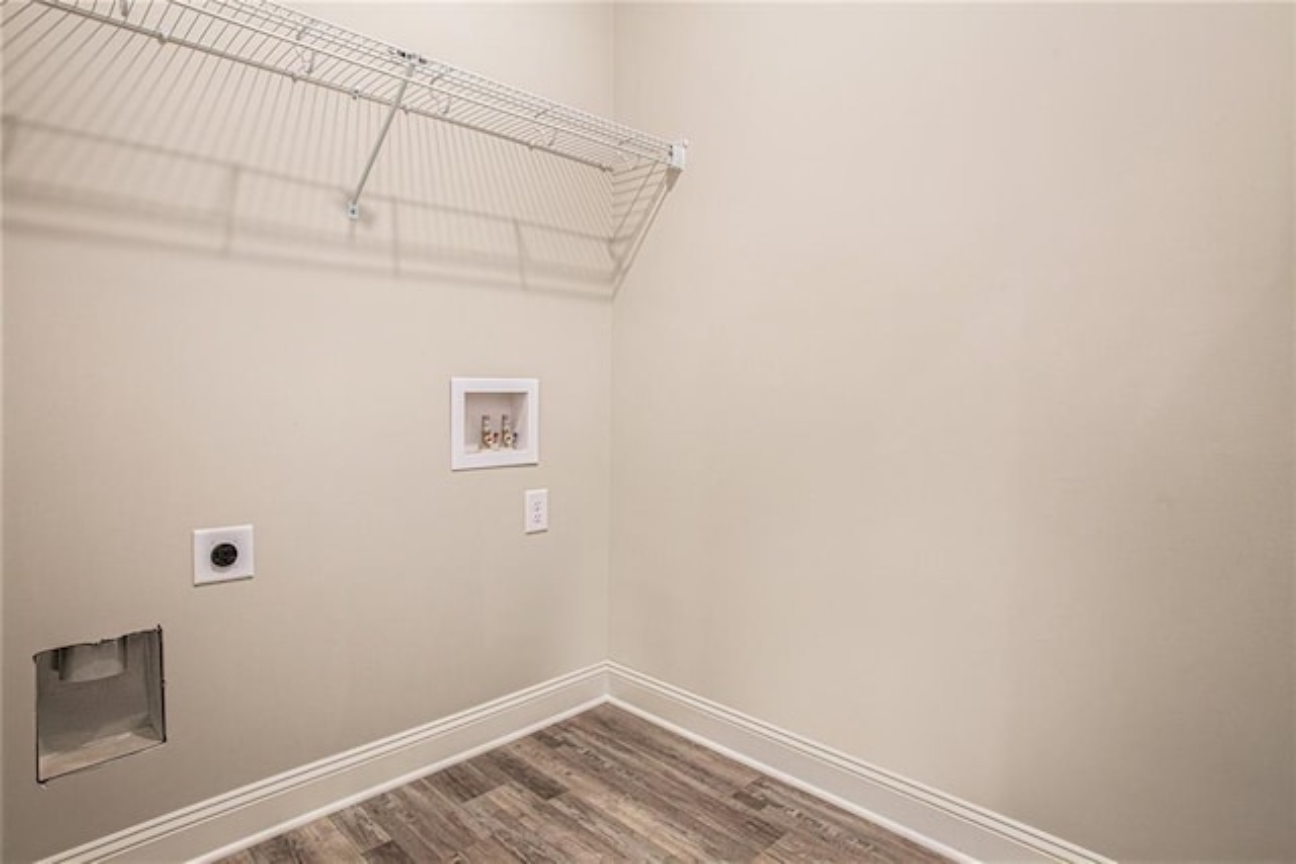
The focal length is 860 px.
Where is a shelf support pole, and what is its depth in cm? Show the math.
Pixel: (379, 142)
Endpoints: (349, 217), (414, 55)
Size in the image = √((414 − 349)² + (217 − 55)²) = 175 px
True size ≈ 34.2 cm
Distance = focal length × true size ÷ size in the image = 860 × 34.2 ÷ 175 = 168.1 cm
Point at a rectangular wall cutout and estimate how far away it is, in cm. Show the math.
Pixel: (98, 703)
Endpoints: (37, 780), (160, 628)
Size in the image = √((160 − 37)² + (780 − 628)²) = 196 px
True size ≈ 33.7 cm
Distance = focal length × true size ÷ size in the image = 860 × 33.7 ÷ 196 = 147.9 cm
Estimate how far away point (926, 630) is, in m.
1.624
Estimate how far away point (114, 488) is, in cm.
143.4
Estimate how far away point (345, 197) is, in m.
1.682
